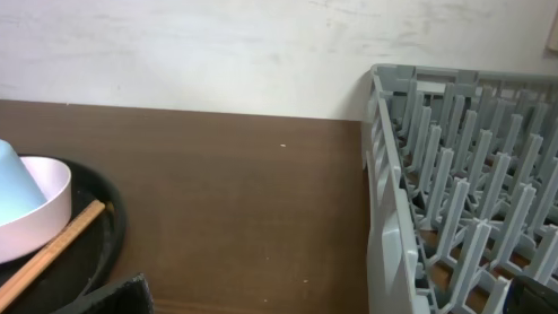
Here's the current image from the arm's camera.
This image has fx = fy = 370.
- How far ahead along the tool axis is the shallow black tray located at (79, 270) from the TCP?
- approximately 6.6 inches
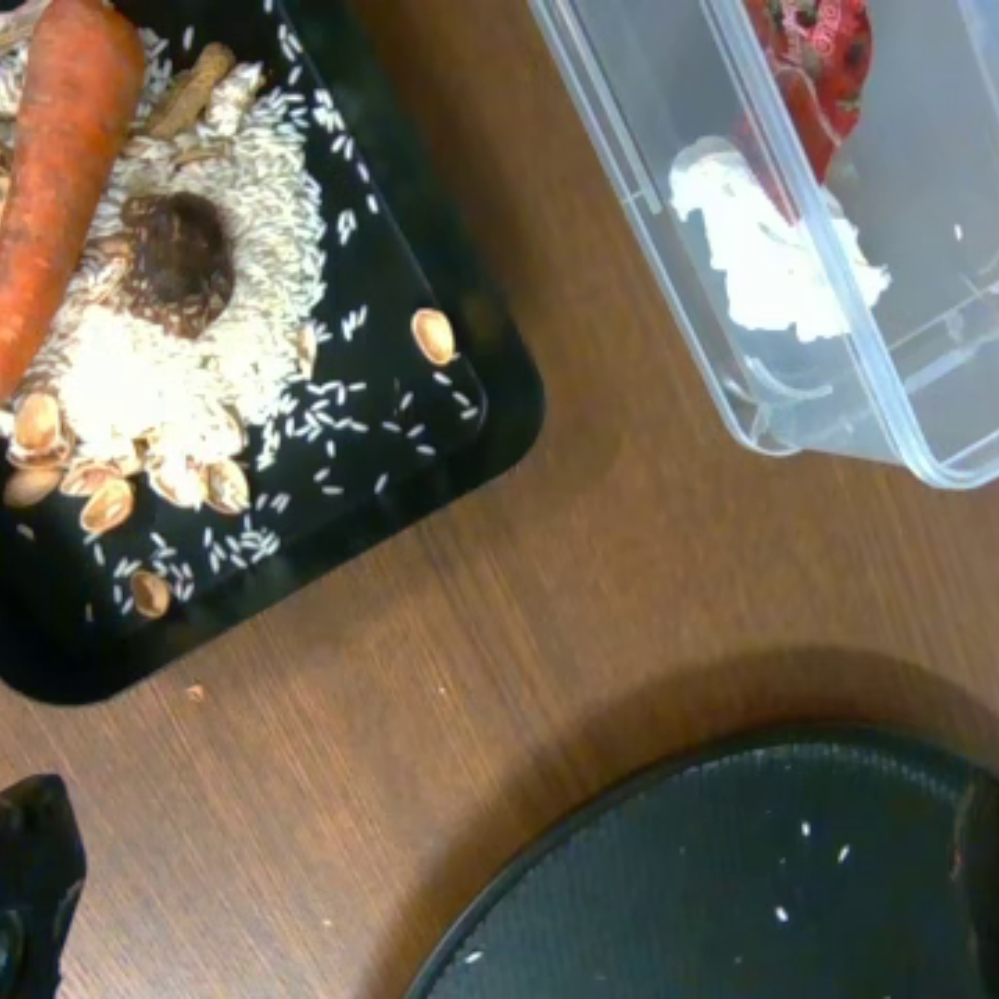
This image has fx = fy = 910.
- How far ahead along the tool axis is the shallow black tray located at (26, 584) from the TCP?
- approximately 7.0 inches
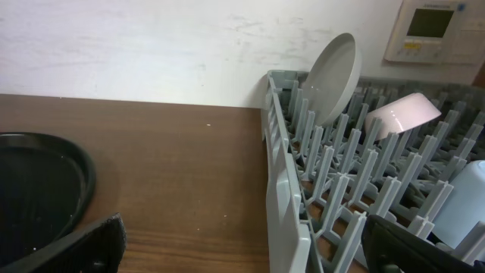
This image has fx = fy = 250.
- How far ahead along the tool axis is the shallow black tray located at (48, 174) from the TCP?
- approximately 9.0 inches
